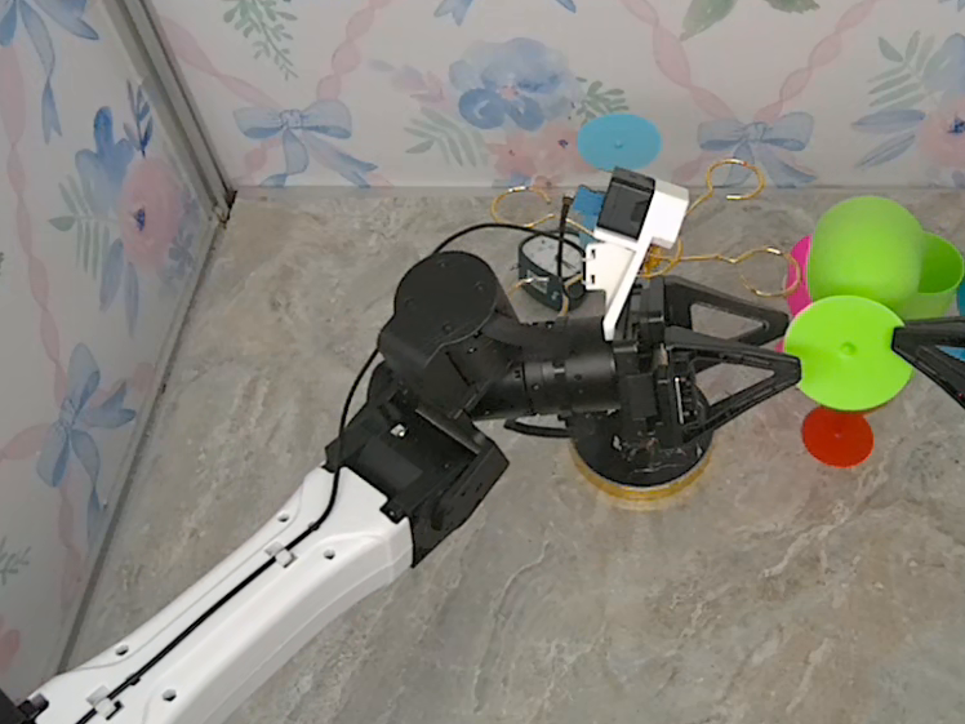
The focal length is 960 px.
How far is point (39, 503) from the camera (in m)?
0.928
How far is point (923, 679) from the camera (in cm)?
86.0
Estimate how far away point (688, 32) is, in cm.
109.3
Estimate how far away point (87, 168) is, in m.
0.988
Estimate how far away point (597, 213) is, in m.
0.539
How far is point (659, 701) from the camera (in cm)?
85.0
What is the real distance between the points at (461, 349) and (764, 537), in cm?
55.0
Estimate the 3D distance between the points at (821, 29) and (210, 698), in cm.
91.0
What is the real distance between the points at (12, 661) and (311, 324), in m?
0.424
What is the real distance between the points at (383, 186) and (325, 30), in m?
0.245
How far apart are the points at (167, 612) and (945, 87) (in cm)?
99.9
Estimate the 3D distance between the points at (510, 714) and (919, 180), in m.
0.820
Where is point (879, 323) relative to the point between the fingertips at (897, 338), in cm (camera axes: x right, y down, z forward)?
-1.1, -0.9, -0.3
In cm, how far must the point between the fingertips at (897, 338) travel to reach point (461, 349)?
24.7
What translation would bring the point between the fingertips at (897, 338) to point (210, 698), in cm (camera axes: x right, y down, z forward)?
-34.3, 15.7, -11.8
